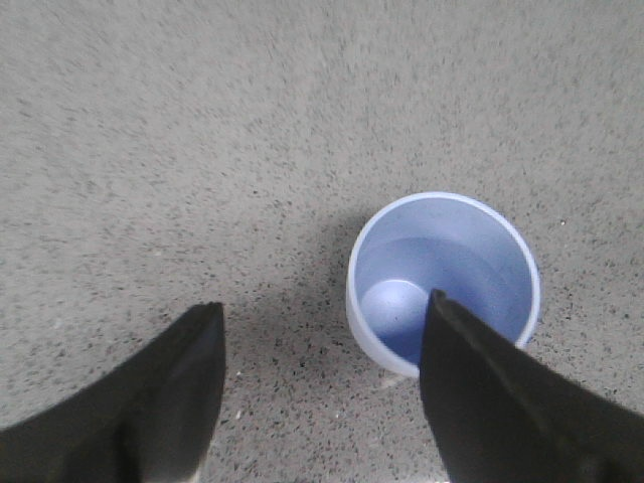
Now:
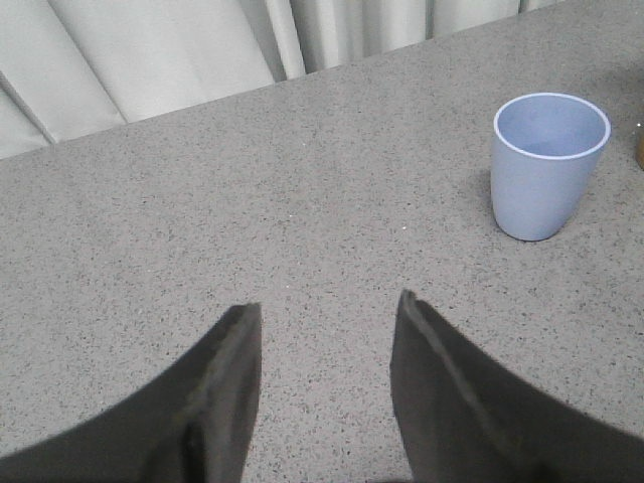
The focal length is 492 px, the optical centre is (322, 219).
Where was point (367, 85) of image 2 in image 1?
out of view
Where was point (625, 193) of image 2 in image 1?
out of view
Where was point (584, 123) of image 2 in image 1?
out of view
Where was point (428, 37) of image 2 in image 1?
out of view
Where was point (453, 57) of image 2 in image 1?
out of view
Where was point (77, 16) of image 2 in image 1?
out of view
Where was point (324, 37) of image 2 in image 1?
out of view
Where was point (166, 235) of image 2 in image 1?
[102, 192]
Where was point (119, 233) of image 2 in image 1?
[27, 172]
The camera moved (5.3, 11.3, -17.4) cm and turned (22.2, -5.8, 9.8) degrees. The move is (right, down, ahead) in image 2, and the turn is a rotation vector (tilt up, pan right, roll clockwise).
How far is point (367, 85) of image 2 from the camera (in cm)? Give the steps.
In image 1: out of view, so can't triangulate
Estimated depth ≈ 61.9 cm
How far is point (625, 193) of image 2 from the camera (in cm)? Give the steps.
In image 1: out of view, so can't triangulate
Estimated depth ≈ 44.3 cm
